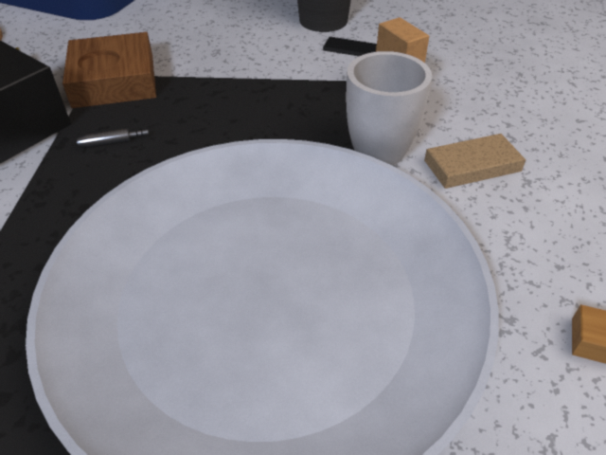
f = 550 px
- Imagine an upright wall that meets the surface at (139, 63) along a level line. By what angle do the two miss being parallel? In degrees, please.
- 90 deg
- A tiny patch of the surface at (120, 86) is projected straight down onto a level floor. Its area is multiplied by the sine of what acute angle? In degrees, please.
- 0 deg
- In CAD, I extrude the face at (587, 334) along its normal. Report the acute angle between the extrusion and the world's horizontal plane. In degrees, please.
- 88 deg
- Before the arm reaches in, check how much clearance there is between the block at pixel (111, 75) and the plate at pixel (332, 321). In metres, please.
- 0.10 m
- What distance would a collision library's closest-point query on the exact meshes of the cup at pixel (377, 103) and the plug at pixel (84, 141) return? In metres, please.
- 0.14 m
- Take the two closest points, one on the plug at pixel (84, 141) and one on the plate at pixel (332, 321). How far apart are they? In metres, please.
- 0.06 m
